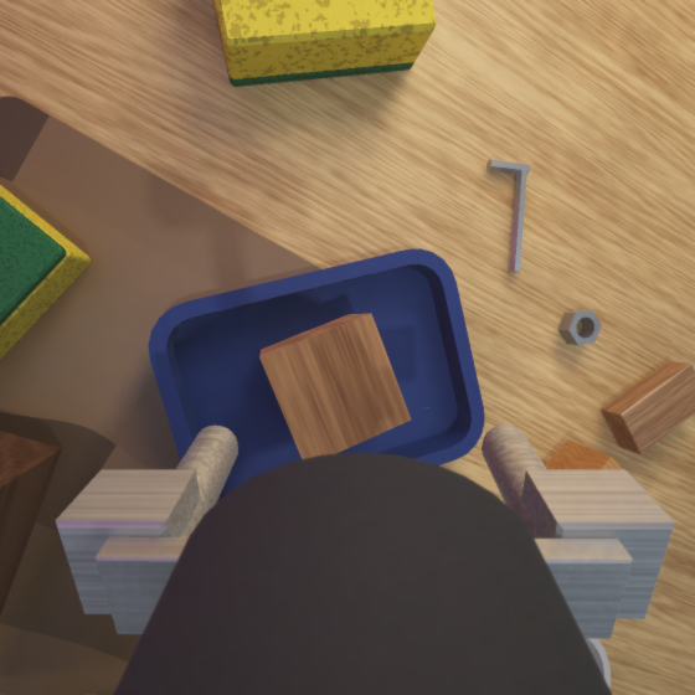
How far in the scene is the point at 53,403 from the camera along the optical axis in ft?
0.693

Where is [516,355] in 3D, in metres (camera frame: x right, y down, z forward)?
(0.101, 0.005, 0.258)

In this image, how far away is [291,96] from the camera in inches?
8.83

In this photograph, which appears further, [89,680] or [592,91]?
[592,91]

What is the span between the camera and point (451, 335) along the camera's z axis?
23.1 centimetres

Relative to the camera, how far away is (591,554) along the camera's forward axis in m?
0.082

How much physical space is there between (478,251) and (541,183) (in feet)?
0.186

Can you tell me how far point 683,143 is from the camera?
0.271 metres

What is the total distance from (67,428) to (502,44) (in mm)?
310

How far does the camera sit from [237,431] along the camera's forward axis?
0.226m

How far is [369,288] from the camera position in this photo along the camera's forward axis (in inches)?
9.21

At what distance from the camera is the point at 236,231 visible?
0.728 feet

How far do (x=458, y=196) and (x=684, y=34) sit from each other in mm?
181

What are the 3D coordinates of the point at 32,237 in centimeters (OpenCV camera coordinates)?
(-12.8, -4.5, 17.6)

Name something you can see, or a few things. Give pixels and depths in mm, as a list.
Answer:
- block (652,406): 259 mm
- nut (587,327): 261 mm
- hex key (518,205): 247 mm
- tray (238,390): 224 mm
- cube (335,385): 183 mm

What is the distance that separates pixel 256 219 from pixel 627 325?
0.234 m

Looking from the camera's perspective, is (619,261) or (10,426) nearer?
(10,426)

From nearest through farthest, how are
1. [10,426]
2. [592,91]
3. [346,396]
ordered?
[346,396]
[10,426]
[592,91]
